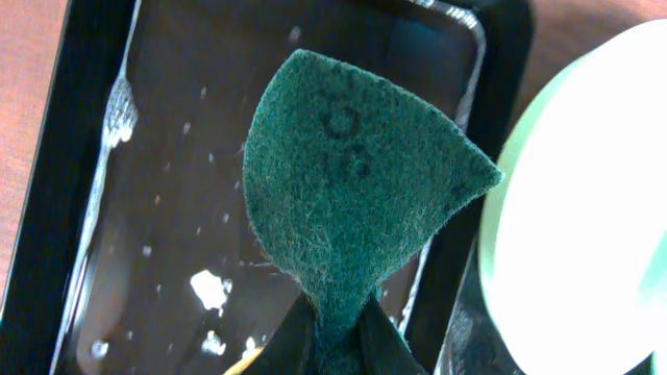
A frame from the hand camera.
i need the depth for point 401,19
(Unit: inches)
7.1 in
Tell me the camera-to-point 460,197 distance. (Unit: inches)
3.2 in
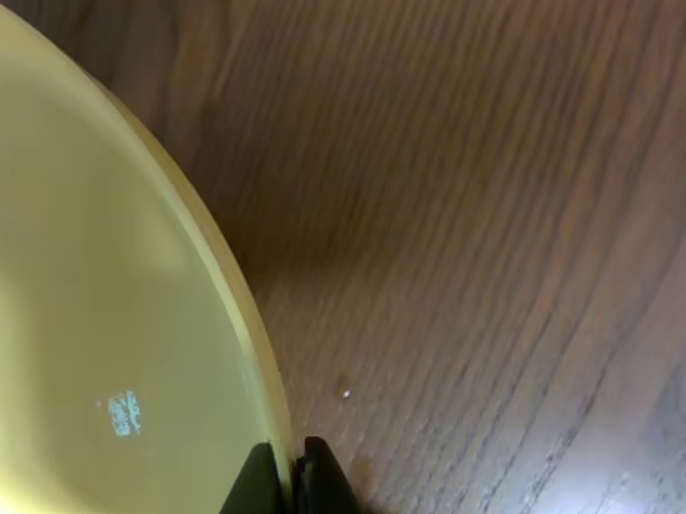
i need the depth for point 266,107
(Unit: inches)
8.5 in
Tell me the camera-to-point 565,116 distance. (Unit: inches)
8.0 in
